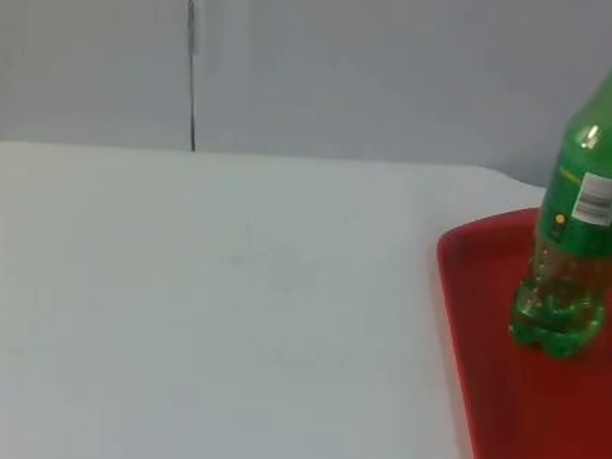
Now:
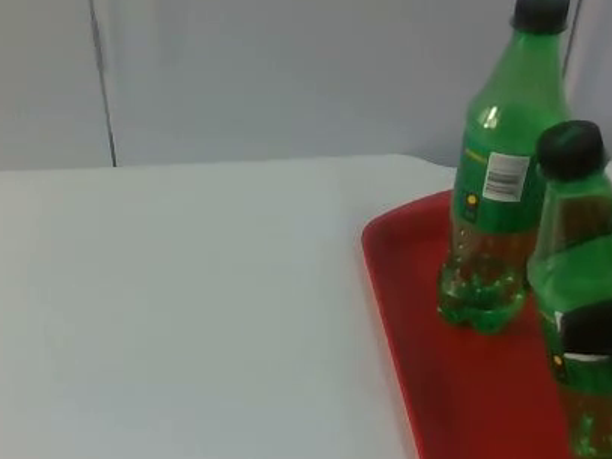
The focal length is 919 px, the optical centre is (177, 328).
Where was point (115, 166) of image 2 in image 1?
[193, 151]
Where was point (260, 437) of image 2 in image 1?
[316, 436]
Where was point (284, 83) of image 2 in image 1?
[374, 84]
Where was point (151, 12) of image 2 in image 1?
[248, 1]
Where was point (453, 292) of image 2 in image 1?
[527, 311]
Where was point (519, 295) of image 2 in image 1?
[595, 322]
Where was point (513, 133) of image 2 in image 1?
[610, 155]
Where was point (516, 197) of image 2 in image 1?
[606, 221]
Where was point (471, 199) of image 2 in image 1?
[559, 218]
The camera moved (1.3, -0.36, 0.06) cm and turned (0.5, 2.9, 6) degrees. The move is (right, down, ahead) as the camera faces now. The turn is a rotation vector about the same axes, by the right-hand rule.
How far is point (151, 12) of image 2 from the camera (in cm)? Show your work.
Same point in image 1: (248, 1)
Lens distortion: small
Corrected for the turn = (248, 1) rotated by (-0.5, -2.9, -6) degrees = (167, 7)
Disparity in x = 167 - 151 = 16 px
Pixels from centre = 167 - 177 = -10 px
Depth = (focal length × move right - pixels from centre × move ahead) / disparity = (919 × 1.3 - (-10) × 0.06) / 16 = (1194.7 - (-0.6)) / 16 = 1195.3 / 16 = 74.7 cm
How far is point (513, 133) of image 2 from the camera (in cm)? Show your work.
Same point in image 1: (610, 155)
Lens distortion: small
Corrected for the turn = (610, 155) rotated by (-0.5, -2.9, -6) degrees = (534, 126)
Disparity in x = 534 - 513 = 21 px
Pixels from centre = 534 - 177 = 357 px
Depth = (focal length × move right - pixels from centre × move ahead) / disparity = (919 × 1.3 - 357 × 0.06) / 21 = (1194.7 - 21.42) / 21 = 1173.28 / 21 = 55.9 cm
